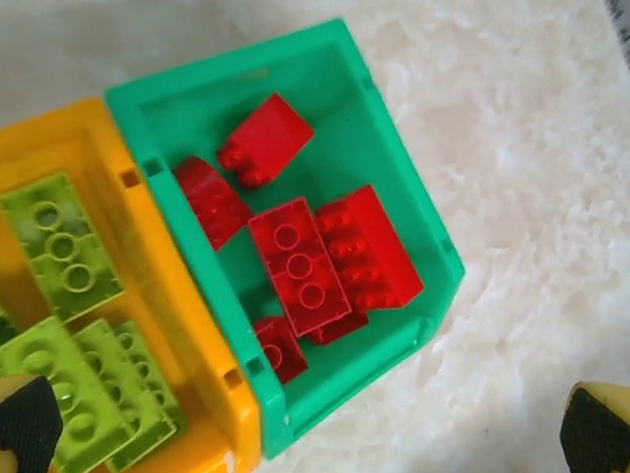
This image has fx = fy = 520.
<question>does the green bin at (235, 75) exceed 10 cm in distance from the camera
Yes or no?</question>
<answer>yes</answer>
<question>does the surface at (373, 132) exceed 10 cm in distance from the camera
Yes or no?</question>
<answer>yes</answer>
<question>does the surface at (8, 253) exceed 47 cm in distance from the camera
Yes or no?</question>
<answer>no</answer>
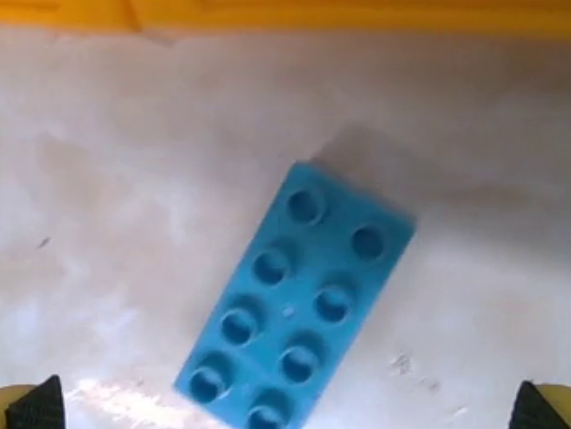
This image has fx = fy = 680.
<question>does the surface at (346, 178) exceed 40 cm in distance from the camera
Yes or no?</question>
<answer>no</answer>
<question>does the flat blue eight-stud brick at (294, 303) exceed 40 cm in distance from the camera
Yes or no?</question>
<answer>no</answer>
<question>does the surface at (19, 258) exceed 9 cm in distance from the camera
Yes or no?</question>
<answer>yes</answer>
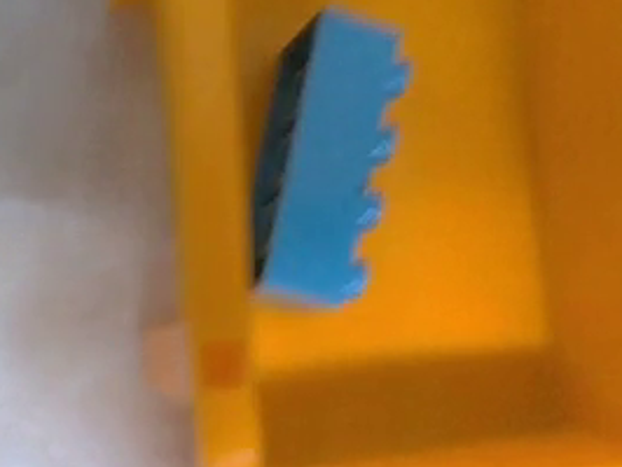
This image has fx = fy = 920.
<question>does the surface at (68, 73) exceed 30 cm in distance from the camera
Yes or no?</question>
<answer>no</answer>
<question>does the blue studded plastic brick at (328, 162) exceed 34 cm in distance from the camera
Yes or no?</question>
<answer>no</answer>
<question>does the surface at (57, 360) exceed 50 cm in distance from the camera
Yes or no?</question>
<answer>no</answer>
